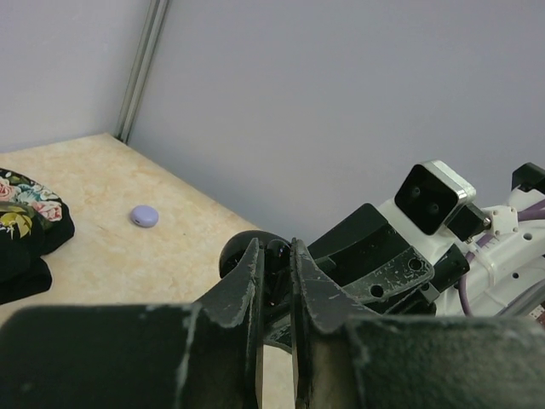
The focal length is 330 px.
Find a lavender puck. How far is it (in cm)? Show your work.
Location: (143, 216)
Opposite edges: (129, 216), (158, 216)
Size in the image = 158 - 129 = 29 px
Physical size: about 5.0 cm
Depth = focal length * physical size / size in the image = 330 * 5.0 / 29 = 56.9 cm
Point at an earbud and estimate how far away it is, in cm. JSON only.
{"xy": [284, 256], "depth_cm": 14.3}
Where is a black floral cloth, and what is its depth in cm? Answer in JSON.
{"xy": [22, 224], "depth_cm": 39.9}
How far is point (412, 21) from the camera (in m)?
0.62
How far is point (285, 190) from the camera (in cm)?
80.1
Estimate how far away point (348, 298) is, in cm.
8.4
